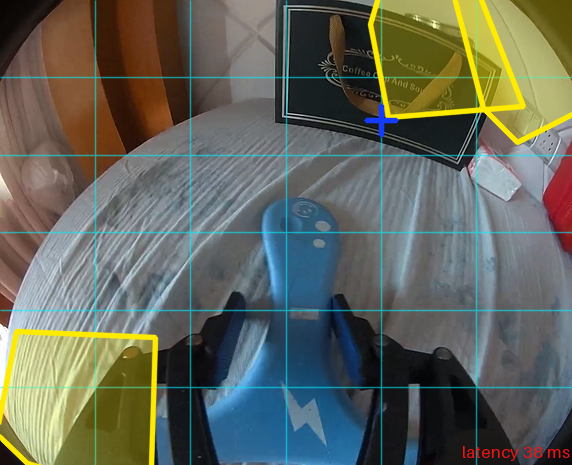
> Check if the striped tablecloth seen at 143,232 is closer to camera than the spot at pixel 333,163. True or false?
true
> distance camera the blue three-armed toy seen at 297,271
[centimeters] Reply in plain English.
The camera is separated from the blue three-armed toy seen at 297,271 by 12.6 centimeters.
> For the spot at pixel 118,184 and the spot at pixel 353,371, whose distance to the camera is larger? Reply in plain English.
Out of the spot at pixel 118,184 and the spot at pixel 353,371, the one further from the camera is the spot at pixel 118,184.
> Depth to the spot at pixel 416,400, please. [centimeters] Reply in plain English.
The camera is separated from the spot at pixel 416,400 by 8.6 centimeters.
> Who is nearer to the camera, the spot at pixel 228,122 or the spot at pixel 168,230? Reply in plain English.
Measured from the camera, the closer of the spot at pixel 228,122 and the spot at pixel 168,230 is the spot at pixel 168,230.
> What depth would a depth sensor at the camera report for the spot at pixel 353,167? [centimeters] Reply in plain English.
The camera sees the spot at pixel 353,167 at a depth of 20.8 centimeters.
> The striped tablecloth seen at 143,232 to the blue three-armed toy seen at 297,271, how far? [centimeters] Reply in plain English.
The distance from the striped tablecloth seen at 143,232 to the blue three-armed toy seen at 297,271 is 13.0 centimeters.
